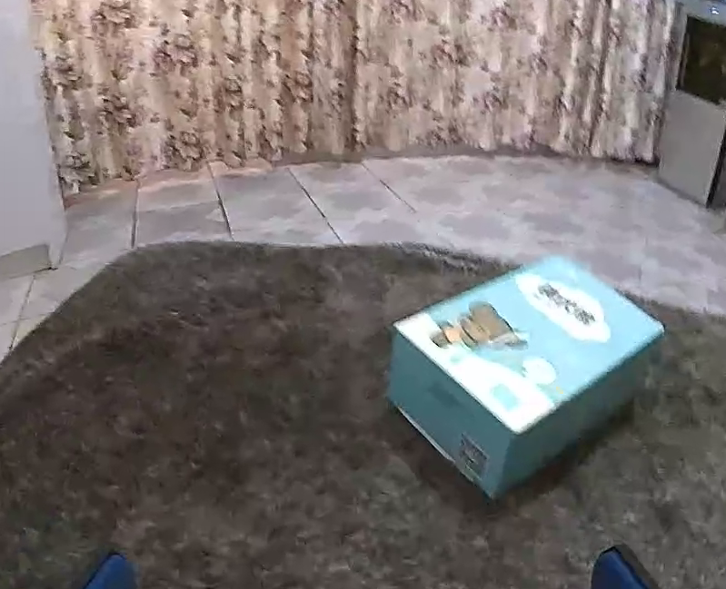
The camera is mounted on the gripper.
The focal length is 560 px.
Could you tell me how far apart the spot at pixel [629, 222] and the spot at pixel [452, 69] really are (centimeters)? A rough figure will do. Approximately 97 cm.
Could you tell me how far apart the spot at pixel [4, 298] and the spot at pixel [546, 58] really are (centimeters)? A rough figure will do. Approximately 235 cm.
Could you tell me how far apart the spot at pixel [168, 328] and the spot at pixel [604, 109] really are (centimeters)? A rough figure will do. Approximately 273 cm.
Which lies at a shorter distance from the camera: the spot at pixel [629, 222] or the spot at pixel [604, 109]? The spot at pixel [629, 222].
